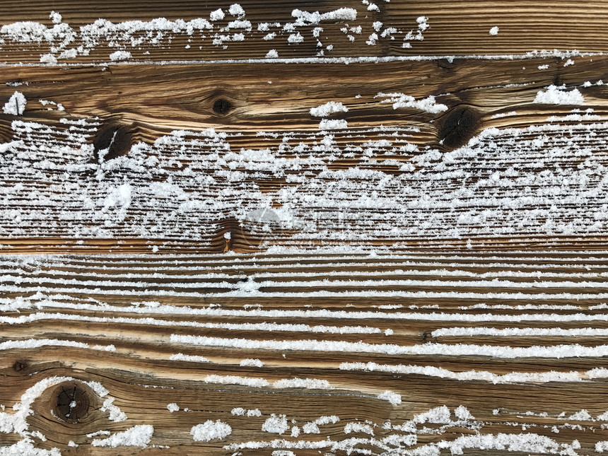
The span of the dark knot in wood located at <458, 126> from edge to edge is 3.0 centimeters.
The physical width of the round knot hole located at <72, 403> comes out to 2.3 centimeters.
From the viewpoint of this photo, the snow speckle located at <412, 102> is 33.6 centimeters away.
The estimated length of the snow speckle located at <412, 102> is 4.8 centimeters.
